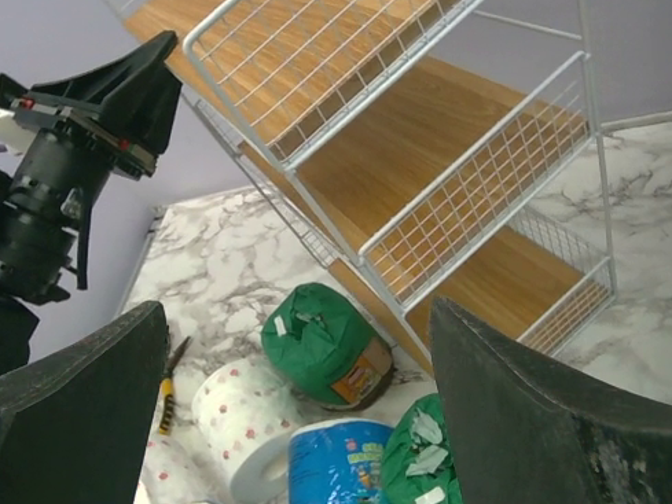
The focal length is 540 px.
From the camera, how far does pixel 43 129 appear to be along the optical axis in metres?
0.366

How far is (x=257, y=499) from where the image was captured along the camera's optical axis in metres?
0.584

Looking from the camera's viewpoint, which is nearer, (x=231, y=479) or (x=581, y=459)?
(x=581, y=459)

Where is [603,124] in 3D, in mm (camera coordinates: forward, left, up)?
(685, -338, 161)

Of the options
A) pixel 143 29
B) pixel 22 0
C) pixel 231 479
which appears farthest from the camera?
pixel 22 0

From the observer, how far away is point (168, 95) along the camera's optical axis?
0.381 metres

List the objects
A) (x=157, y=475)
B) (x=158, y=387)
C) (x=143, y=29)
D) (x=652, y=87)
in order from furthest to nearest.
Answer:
(x=652, y=87)
(x=157, y=475)
(x=143, y=29)
(x=158, y=387)

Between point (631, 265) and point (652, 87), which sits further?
point (652, 87)

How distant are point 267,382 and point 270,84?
0.399 meters

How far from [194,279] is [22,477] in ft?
2.695

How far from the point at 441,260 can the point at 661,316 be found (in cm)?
29.4

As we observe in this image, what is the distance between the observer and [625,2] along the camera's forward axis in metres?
0.559

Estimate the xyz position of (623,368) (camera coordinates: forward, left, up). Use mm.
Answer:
(524, -274, -111)

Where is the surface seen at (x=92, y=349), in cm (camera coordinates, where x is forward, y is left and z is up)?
(10.4, 4.8, -1.9)

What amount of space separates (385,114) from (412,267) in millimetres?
168

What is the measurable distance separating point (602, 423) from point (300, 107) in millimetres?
216

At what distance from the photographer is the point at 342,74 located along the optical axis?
0.834ft

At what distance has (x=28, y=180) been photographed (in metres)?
0.356

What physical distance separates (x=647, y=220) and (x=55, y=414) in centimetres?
63.7

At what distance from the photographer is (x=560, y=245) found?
0.608 meters

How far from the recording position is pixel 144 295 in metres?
0.910

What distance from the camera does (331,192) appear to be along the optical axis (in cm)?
45.7
